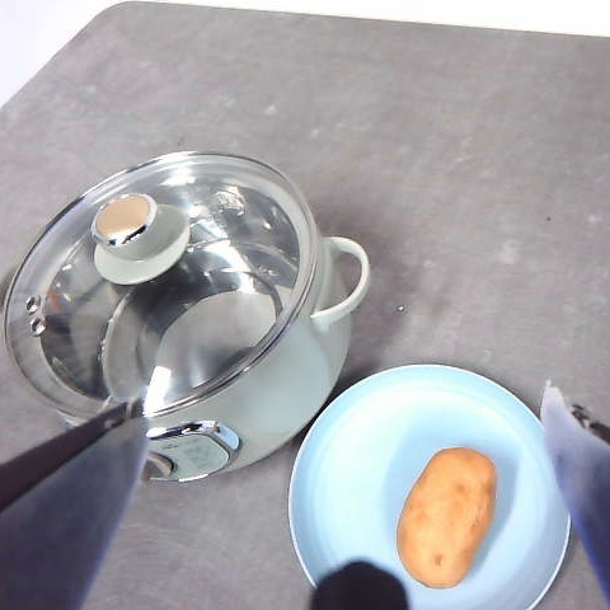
> To pass between the potato and the lid without going around either, which side of the potato should the fingers skim past, right or left?
Left
> Tap the potato on its side farthest from the lid. Does it scoot left or right as the camera sees it?
Left
> With image rows numbered from the top starting at zero, is the row number of the potato smaller than that of the lid?
No
> Does the lid fail to be nearer the camera than the potato?
Yes
> If this image loads line by line from the top down, which of the potato or the lid appears on screen first?
The lid
